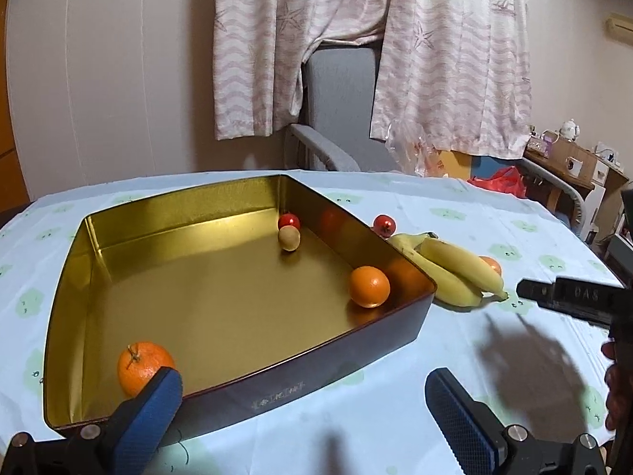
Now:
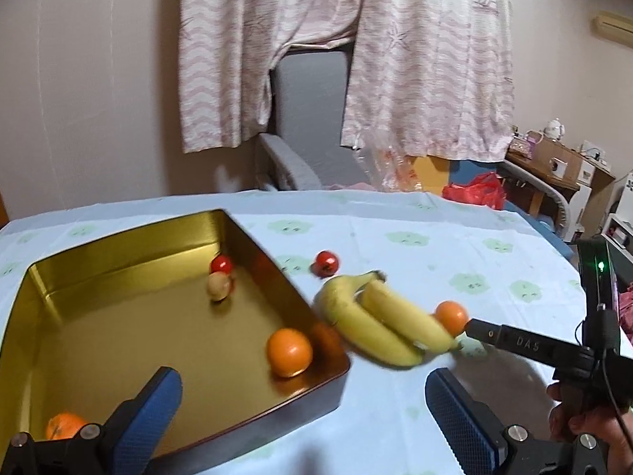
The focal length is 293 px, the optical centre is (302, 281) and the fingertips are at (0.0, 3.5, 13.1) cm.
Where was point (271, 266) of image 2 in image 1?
[344, 214]
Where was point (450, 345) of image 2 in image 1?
[502, 289]
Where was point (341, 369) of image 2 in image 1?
[426, 291]
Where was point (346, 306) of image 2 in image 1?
[412, 254]
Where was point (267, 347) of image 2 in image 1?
[349, 280]
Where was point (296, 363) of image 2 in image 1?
[379, 292]
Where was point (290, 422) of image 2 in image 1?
[378, 348]
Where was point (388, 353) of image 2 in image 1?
[452, 294]
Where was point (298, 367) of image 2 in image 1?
[379, 298]
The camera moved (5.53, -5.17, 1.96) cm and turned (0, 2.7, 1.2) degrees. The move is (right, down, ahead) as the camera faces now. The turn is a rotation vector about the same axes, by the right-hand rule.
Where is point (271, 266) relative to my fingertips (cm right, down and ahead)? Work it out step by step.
Match in image 1: (344, 214)
Lens distortion: small
With the camera's turn undone = (344, 214) rotated by (0, -2.7, -1.2) degrees = (329, 214)
Disparity in x = 329 - 271 = 58 px
Pixels from centre = 329 - 302 = 27 px
Depth = (focal length · move right - pixels from centre · move ahead) / disparity = (293 · 5.53 - 27 · 1.96) / 58 = (1620.29 - 52.92) / 58 = 1567.37 / 58 = 27.0 cm
Right of the camera = (x - centre x) · depth / focal length = (271 - 302) · 27.0 / 293 = -2.9 cm
Down from the camera = (y - centre y) · depth / focal length = (266 - 281) · 27.0 / 293 = -1.4 cm
From the fingertips = (right, down, depth) - fingertips = (-2.9, -1.4, 27.0) - (0.0, 3.5, 13.1) = (-2.9, -4.9, 13.9) cm
Would closing now pinch that exact spot? no
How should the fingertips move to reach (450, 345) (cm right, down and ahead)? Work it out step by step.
Match in image 1: (502, 289)
Lens distortion: too large to triangulate
Estimated depth ≈ 22.9 cm
Right of the camera ≈ 12.9 cm
Down from the camera ≈ 5.5 cm
From the fingertips = (right, down, depth) - fingertips = (12.9, 5.5, 22.9) - (0.0, 3.5, 13.1) = (12.9, 2.0, 9.8) cm
Would closing now pinch that exact spot? no
